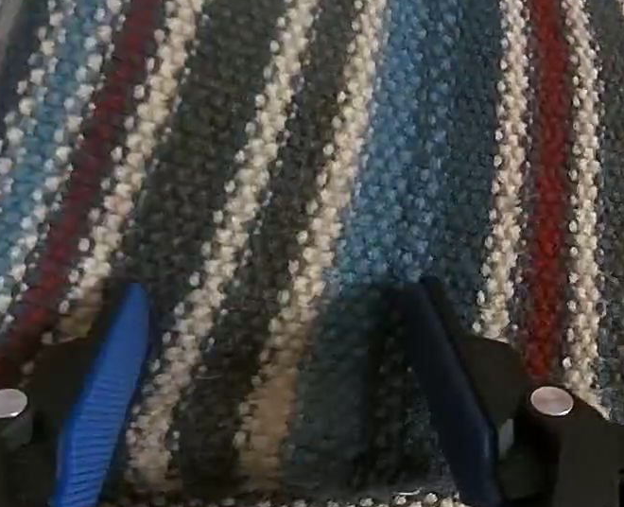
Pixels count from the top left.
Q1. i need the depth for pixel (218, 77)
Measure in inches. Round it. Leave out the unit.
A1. 5

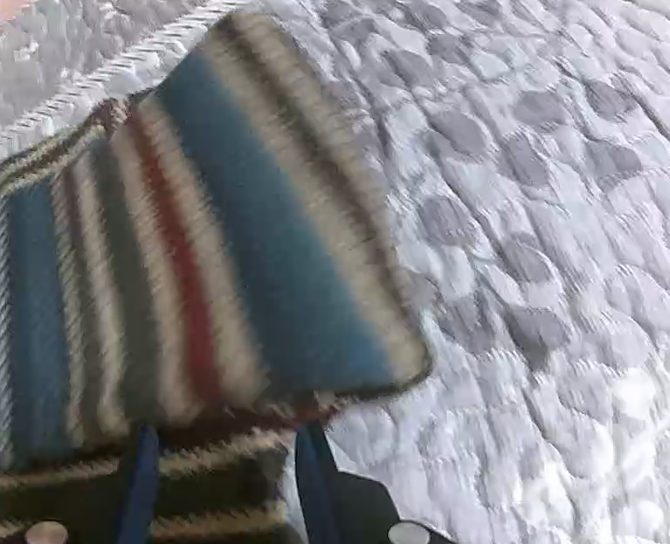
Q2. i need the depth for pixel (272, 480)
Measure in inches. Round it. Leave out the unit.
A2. 7

